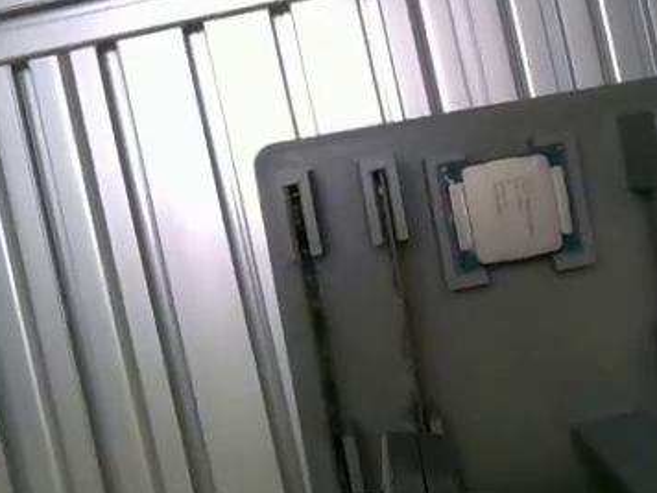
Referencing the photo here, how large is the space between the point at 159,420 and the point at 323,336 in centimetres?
8.4

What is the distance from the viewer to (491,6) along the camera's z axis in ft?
1.04

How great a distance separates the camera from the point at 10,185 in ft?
1.08

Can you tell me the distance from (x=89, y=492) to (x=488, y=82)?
256mm

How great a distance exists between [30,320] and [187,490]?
10.3cm

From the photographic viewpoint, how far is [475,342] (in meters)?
0.32

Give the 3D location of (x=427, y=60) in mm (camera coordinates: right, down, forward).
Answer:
(45, -84, 321)

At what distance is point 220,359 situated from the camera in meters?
0.33

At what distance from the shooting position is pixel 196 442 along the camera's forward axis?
33.7 cm

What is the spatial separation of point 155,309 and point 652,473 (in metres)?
0.21

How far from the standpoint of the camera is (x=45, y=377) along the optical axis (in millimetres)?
335

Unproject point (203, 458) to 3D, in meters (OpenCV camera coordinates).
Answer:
(-0.056, 0.095, 0.338)

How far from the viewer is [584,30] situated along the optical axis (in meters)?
0.32

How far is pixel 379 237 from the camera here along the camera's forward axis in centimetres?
29.8

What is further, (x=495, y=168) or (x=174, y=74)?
(x=174, y=74)

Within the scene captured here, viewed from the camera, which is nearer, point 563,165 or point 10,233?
point 563,165

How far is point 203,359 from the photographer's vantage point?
0.33m

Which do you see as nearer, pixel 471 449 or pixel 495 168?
pixel 495 168

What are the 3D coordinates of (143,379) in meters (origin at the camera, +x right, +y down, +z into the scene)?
(-0.082, 0.059, 0.334)

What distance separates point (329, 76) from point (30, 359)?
0.18 meters

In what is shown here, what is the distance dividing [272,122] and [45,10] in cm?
11.5
